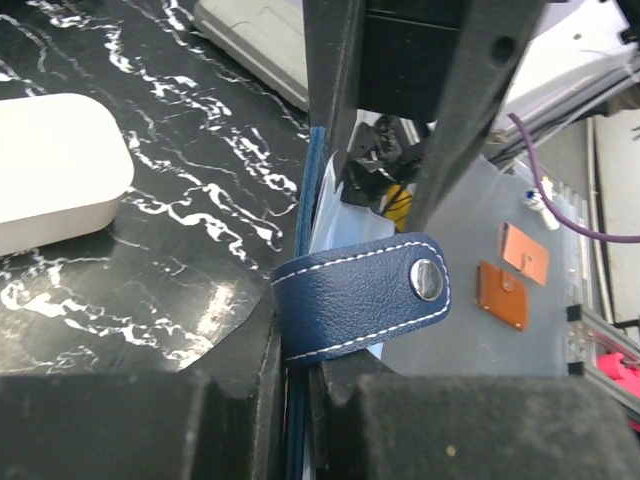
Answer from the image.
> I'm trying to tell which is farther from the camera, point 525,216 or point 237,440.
point 525,216
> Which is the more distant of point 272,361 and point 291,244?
point 291,244
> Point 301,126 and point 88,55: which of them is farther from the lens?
point 301,126
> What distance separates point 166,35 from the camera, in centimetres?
53.6
